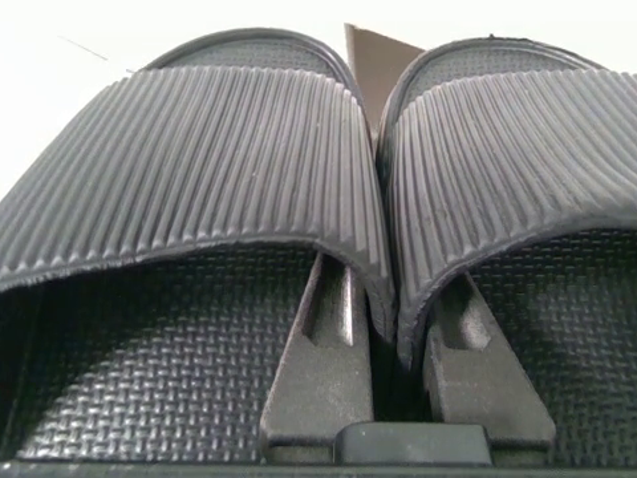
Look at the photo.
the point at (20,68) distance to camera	1.68 m
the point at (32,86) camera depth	1.63 m
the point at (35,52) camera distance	1.67 m
